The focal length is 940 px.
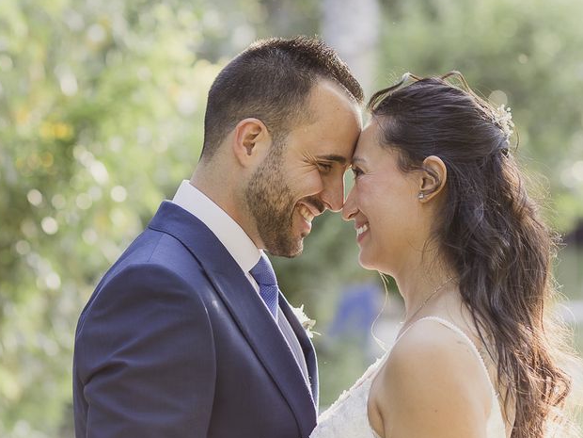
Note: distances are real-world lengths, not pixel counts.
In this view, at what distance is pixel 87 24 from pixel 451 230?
298 centimetres

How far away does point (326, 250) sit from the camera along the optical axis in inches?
362

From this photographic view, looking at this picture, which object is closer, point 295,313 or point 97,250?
point 295,313

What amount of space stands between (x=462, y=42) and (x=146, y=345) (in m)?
11.7

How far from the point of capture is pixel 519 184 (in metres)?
2.49

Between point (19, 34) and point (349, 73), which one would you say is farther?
point (19, 34)

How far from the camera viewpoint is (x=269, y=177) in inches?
100

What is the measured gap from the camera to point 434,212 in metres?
2.45

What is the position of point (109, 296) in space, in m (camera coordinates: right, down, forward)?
(-0.43, 0.18, 2.21)

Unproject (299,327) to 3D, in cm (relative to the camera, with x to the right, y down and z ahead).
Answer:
(2, 33, 292)

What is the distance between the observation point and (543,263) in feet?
8.30

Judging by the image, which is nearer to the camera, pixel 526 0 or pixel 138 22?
pixel 138 22

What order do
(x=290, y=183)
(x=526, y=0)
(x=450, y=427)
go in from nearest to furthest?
(x=450, y=427)
(x=290, y=183)
(x=526, y=0)

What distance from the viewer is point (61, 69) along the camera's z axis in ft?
15.2

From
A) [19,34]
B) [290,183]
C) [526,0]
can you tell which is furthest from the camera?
[526,0]

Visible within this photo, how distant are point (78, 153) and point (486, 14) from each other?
9.78 meters

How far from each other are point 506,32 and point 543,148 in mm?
1921

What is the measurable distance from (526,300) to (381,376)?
48cm

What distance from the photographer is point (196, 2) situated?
595 centimetres

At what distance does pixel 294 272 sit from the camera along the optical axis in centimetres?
932

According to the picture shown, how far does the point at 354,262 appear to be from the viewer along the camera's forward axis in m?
9.36

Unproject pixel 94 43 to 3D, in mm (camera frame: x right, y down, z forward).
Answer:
(-1000, -888, 4775)

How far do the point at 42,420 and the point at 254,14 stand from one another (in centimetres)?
1110
